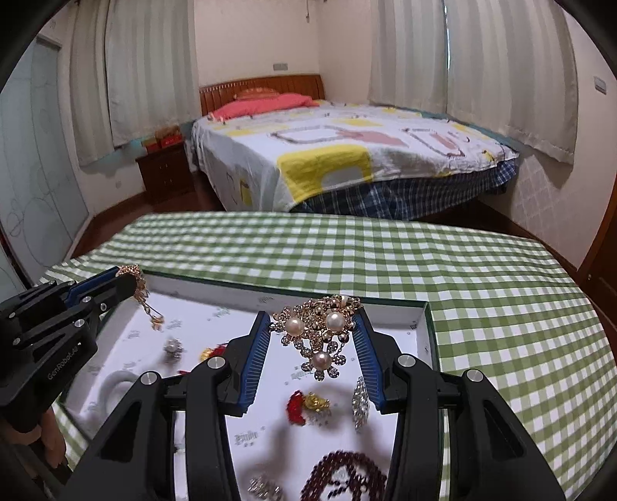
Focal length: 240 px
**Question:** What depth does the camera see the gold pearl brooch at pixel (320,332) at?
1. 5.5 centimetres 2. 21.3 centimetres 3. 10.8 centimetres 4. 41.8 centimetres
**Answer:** 3

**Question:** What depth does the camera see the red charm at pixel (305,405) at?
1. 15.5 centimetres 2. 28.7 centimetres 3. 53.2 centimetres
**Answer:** 1

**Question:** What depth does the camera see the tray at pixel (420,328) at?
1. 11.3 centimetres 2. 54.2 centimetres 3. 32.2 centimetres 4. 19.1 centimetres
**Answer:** 4

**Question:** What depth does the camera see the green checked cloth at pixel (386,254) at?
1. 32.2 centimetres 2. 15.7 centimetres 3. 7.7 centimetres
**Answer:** 1

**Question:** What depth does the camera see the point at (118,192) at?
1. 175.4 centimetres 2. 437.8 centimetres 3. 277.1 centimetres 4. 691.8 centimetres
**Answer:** 1

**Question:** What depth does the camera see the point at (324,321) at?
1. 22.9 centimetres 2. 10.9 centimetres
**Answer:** 2

